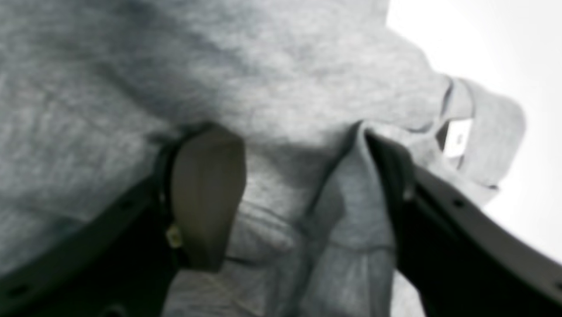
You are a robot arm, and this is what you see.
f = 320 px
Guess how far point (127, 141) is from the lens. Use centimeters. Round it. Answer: approximately 10 centimeters
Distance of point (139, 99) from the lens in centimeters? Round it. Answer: approximately 9 centimeters
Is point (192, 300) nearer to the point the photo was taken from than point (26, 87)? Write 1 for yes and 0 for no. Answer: 0
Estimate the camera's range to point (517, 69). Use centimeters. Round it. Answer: approximately 14 centimeters
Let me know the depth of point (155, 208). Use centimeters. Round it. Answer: approximately 8 centimeters
